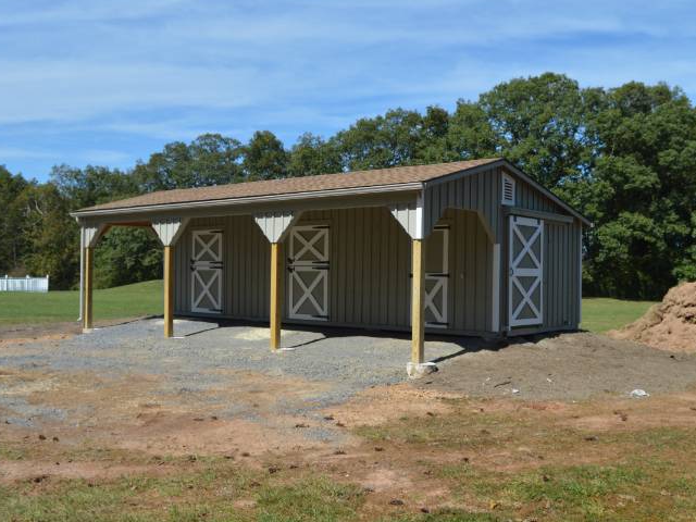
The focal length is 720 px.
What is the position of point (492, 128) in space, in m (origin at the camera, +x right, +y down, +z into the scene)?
(7.62, -6.99, 37.50)

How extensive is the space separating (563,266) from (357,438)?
9.58 metres

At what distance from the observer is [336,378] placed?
9.89 meters

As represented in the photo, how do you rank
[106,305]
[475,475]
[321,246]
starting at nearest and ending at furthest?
[475,475], [321,246], [106,305]

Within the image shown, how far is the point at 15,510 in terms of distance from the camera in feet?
14.8

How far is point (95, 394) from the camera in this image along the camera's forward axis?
873 centimetres

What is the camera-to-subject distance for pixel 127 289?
39.5m

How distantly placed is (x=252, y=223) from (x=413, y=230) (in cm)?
682

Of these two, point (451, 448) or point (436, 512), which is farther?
point (451, 448)

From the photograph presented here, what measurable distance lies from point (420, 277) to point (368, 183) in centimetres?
219

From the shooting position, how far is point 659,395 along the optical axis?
28.9 ft

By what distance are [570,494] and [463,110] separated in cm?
3599

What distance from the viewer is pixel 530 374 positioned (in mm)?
10046

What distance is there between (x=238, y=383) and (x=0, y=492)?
15.6 feet

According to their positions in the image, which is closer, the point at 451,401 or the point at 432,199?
the point at 451,401

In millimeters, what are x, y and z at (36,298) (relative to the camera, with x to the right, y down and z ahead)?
(-13733, 1660, 32604)

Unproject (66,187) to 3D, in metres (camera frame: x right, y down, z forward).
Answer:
(-26.12, -6.84, 68.61)

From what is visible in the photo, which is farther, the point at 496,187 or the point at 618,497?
the point at 496,187

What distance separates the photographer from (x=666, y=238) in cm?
3361

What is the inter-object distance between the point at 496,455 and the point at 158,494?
8.76 feet

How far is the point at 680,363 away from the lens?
11546 mm

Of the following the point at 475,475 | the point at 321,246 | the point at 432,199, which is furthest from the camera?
the point at 321,246

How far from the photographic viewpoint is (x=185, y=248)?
60.6 feet
